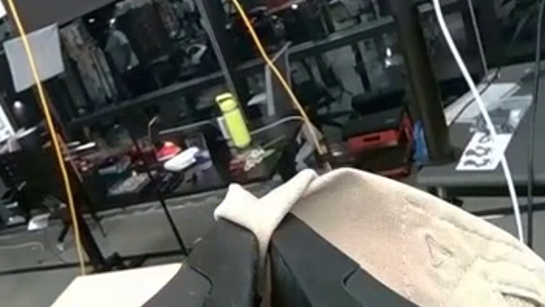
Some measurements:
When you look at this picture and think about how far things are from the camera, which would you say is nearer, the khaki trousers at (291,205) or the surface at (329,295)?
the surface at (329,295)
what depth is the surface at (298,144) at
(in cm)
205.1 centimeters
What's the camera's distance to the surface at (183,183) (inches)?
76.1 inches
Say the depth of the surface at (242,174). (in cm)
184.6 centimeters
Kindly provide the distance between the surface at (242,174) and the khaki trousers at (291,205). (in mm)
1750 millimeters
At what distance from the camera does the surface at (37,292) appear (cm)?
302.3 centimeters
